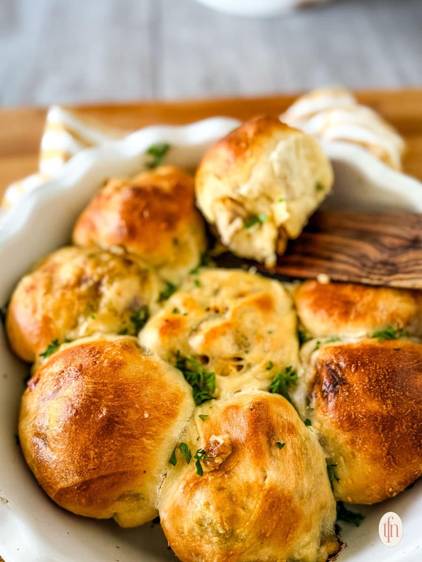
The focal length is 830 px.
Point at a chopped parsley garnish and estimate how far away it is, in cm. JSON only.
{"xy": [197, 378], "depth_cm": 34.8}
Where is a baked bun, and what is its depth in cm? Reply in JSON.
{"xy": [103, 427], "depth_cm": 32.3}
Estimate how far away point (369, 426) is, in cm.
32.8
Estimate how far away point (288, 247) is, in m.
0.396
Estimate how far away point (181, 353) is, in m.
0.353
